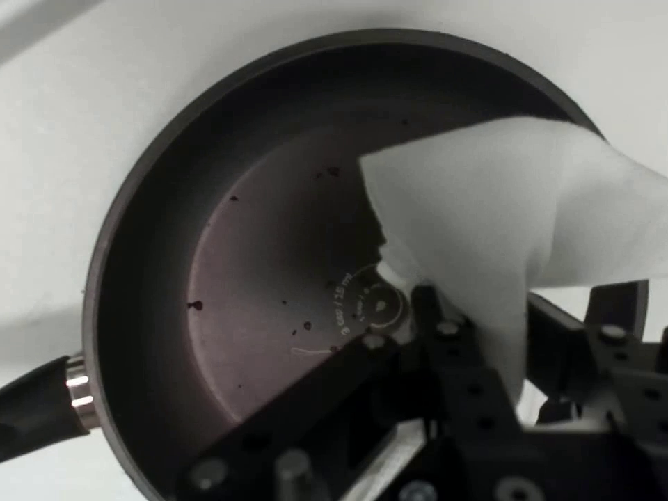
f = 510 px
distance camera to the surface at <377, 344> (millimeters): 118
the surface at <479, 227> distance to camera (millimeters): 155
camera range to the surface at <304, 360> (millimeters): 333
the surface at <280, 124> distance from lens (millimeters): 291
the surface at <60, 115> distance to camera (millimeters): 288
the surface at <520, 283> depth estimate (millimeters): 148
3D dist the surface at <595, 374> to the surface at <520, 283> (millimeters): 47
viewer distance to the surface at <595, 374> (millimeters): 104
